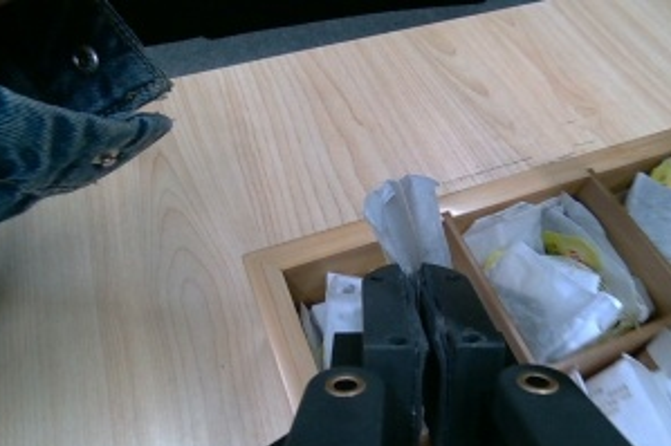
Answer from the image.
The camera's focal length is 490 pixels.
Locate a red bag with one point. I can't see the red bag here.
